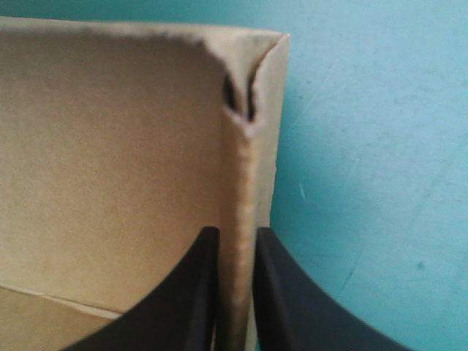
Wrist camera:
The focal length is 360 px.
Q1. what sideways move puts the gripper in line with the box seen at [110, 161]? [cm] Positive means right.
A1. -6.6

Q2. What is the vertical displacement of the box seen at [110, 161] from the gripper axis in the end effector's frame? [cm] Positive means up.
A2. +0.4

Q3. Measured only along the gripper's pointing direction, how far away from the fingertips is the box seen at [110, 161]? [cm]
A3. 7.4

